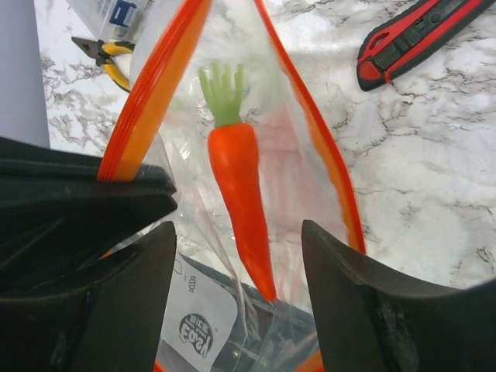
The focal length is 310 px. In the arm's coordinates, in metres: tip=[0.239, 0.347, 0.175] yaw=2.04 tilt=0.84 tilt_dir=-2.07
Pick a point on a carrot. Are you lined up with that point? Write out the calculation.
Carrot: at (249, 232)
Where the gripper would land if lowered straight down: (335, 176)
Error right in the image ≈ -0.009 m
Error up in the image ≈ -0.012 m
Image right, in the arm's axes = (cos(yaw), sin(yaw)) = (cos(2.04), sin(2.04)) = (-0.452, 0.892)
Image up, in the arm's axes = (-sin(yaw), cos(yaw)) = (-0.892, -0.452)
Move = error right × image right + error up × image up = -0.009 × (-0.452, 0.892) + (-0.012) × (-0.892, -0.452) = (0.015, -0.003) m
Target = tip + move = (0.239, 0.347) + (0.015, -0.003) = (0.254, 0.344) m
Length of the move = √(0.015² + (-0.003)²) = 0.015 m
Lined up (within 0.02 m)? 0.015 < 0.02, so yes
